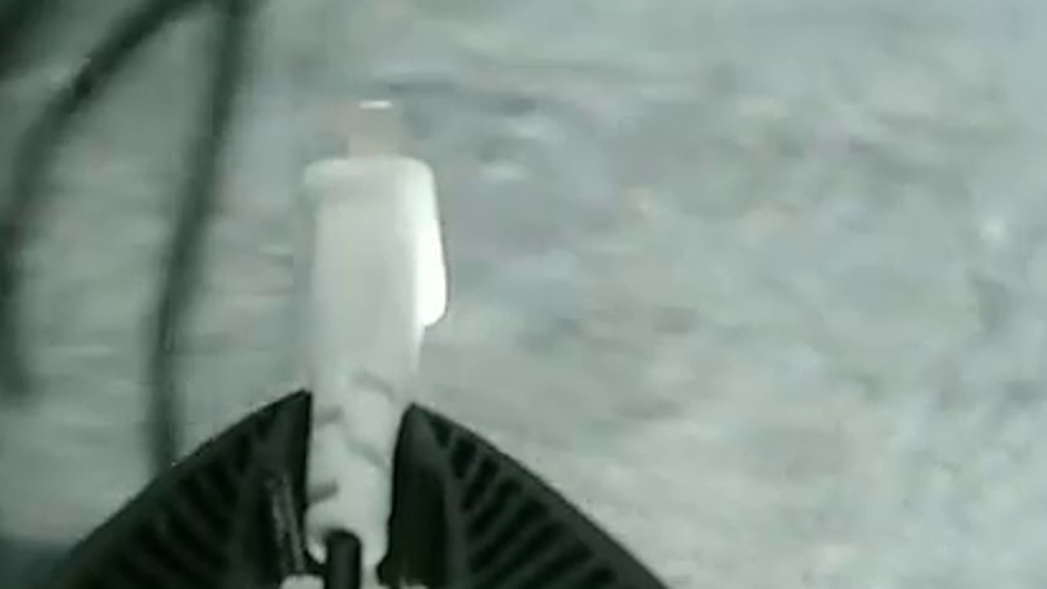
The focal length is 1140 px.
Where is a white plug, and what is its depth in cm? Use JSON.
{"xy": [378, 297], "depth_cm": 12.6}
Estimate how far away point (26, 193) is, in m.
0.191
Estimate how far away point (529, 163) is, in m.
0.191
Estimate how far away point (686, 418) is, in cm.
20.2
